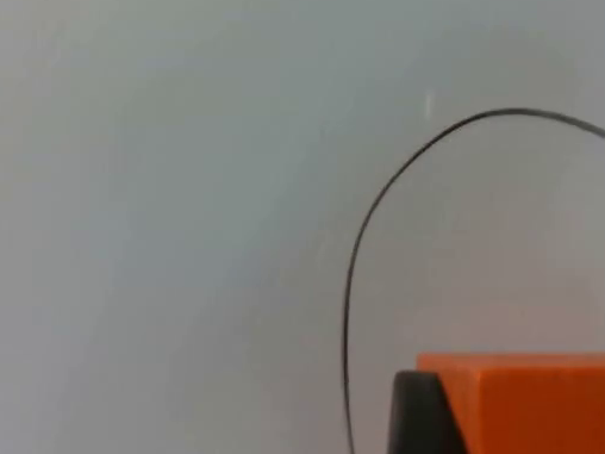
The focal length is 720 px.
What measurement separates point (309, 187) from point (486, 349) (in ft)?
0.169

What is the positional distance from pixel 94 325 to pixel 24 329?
0.016 m

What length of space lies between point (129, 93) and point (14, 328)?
5.7cm

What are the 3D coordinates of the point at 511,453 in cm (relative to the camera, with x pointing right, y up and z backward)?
(2.5, -2.7, -8.6)

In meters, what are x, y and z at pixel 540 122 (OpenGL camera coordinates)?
(0.051, 0.023, -0.157)

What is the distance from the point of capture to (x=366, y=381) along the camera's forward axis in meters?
0.154

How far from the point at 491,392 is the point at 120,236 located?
98 millimetres

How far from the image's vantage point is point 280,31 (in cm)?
16.3

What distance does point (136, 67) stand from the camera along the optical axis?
165 mm

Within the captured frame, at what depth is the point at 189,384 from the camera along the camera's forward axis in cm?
15.7

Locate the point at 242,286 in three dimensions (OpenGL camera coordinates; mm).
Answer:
(-13, -13, -158)

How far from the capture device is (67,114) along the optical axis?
165mm

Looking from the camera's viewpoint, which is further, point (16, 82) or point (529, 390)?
point (16, 82)

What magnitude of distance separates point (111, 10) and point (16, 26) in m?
0.022

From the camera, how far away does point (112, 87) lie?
0.164 metres

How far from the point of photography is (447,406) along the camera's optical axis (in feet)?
0.333

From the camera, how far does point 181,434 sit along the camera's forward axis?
0.156m

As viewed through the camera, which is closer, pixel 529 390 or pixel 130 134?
pixel 529 390

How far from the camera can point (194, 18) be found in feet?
0.540

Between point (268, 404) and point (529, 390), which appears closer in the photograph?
point (529, 390)

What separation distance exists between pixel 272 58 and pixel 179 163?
0.102ft
